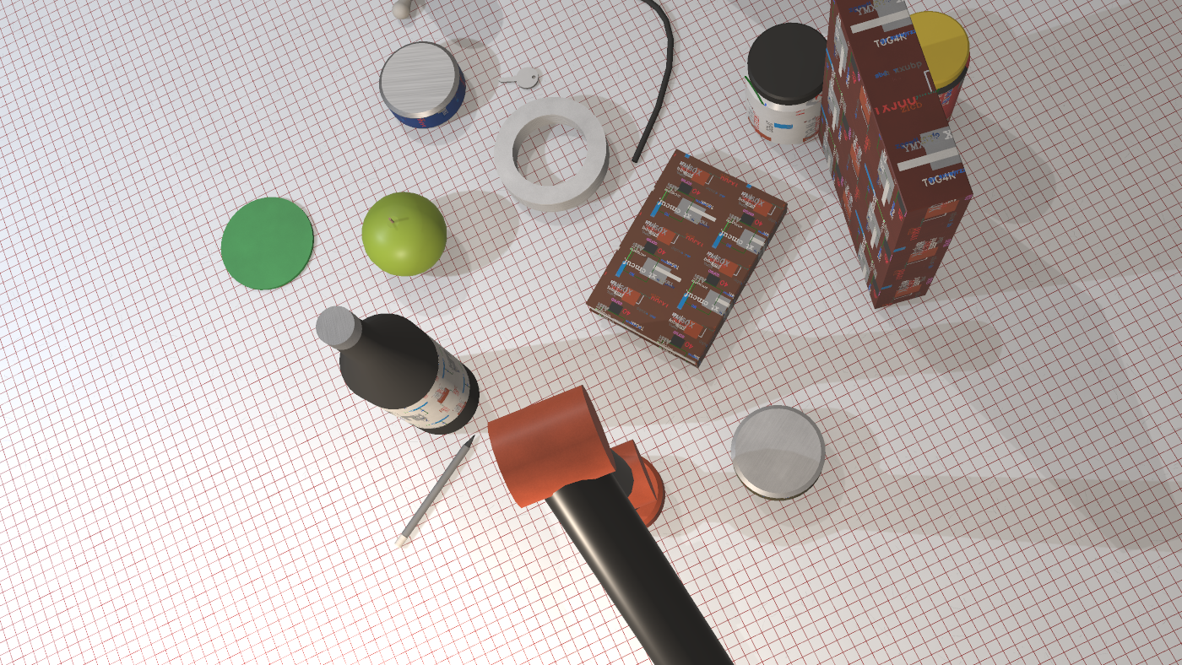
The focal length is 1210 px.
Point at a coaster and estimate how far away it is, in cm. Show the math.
Location: (267, 243)
Opposite edges: (233, 277), (301, 209)
Apparent size = √((301 - 233)² + (277 - 209)²) = 96 px
Physical size ≈ 9.9 cm
Depth = focal length · physical size / apparent size = 1210 · 9.9 / 96 = 124.8 cm
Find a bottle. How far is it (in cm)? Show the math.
Location: (401, 370)
Opposite edges: (374, 405), (417, 326)
Apparent size = √((417 - 374)² + (405 - 326)²) = 90 px
Physical size ≈ 7.4 cm
Depth = focal length · physical size / apparent size = 1210 · 7.4 / 90 = 99.5 cm
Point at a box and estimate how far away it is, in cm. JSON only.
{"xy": [889, 148], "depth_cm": 88.5}
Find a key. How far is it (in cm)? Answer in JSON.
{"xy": [523, 78], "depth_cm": 125.0}
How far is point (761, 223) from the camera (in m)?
1.156
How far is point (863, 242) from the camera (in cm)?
110.2
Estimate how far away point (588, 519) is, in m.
0.723
